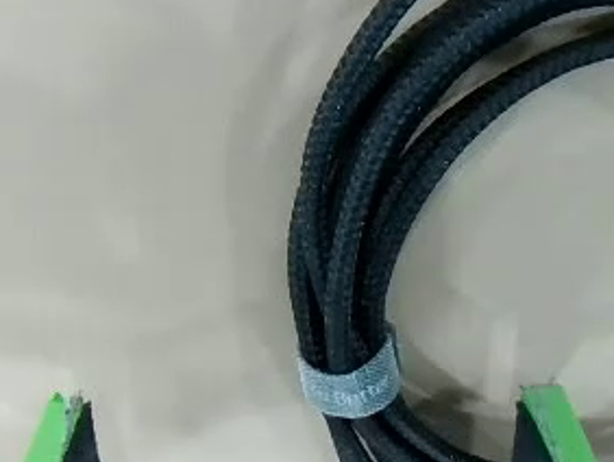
Is pixel x=316, y=171 further away from the camera than pixel x=556, y=301? Write 1 for yes and 0 for no. 0
From pixel x=554, y=212, how far is pixel x=236, y=208? (Unit: mm) Reply in plain English. The actual distance between pixel x=554, y=212 and pixel x=236, y=208 is close to 59 mm.
What's the camera's distance to pixel x=310, y=171? (Unit: mm) Reply in plain English. Pixel x=310, y=171 is at a depth of 125 mm.
Distance of pixel x=554, y=212 from the lens? (Unit: mm) Reply in plain English. Pixel x=554, y=212 is at a depth of 143 mm.
What's the distance to pixel x=168, y=123 from the camera position? (Unit: mm) Reply in plain English. The estimated depth of pixel x=168, y=123 from the camera is 133 mm.
What's the camera's distance to pixel x=7, y=68? (Unit: mm) Reply in plain English. Pixel x=7, y=68 appears at a camera distance of 128 mm.
